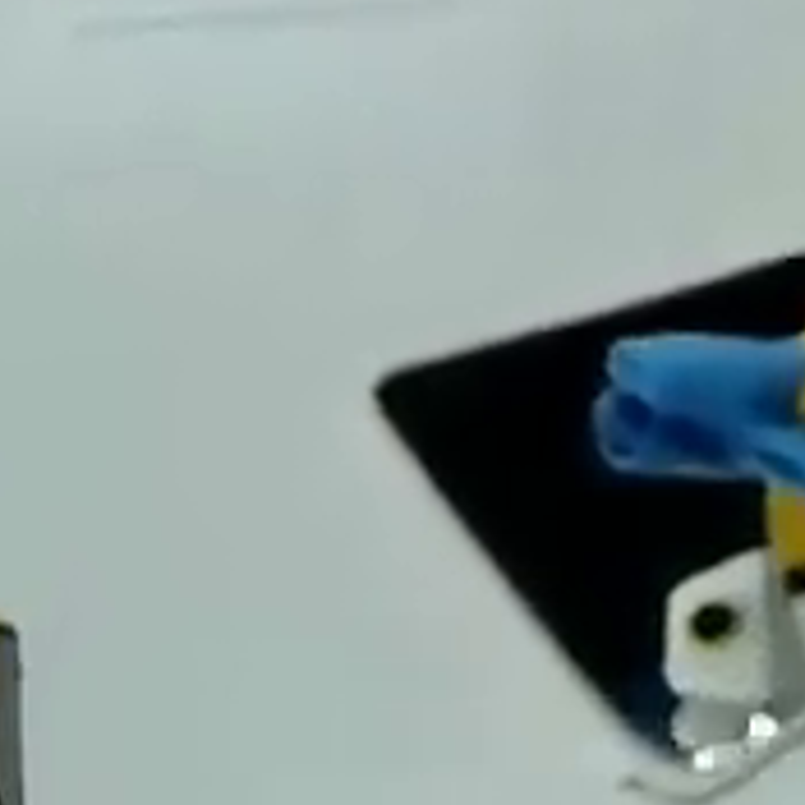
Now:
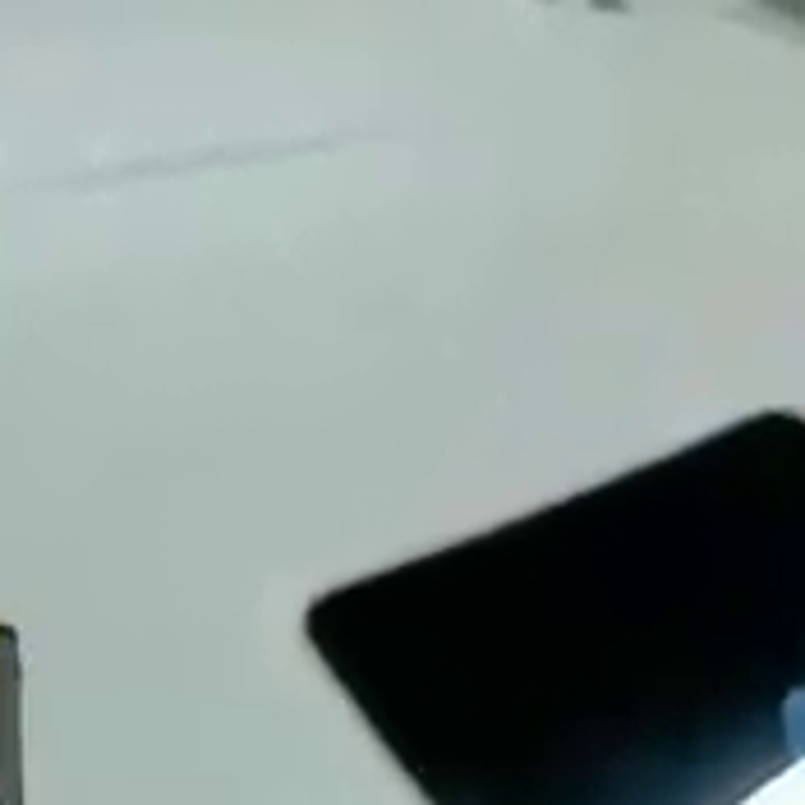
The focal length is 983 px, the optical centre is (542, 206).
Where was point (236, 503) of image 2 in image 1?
[305, 297]
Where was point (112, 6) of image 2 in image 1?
out of view
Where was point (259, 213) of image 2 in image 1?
[324, 57]
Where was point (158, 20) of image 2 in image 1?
out of view
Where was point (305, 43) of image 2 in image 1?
out of view
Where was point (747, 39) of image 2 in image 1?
out of view
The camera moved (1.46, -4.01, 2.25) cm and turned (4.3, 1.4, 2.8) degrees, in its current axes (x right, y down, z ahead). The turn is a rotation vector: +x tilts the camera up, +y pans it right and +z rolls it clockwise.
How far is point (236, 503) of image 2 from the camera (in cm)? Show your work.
In image 1: (305, 297)
Lens distortion: too large to triangulate
Depth by eye ≈ 31.9 cm
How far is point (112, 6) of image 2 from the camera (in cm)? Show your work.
In image 1: out of view, so can't triangulate
Depth by eye ≈ 81.1 cm
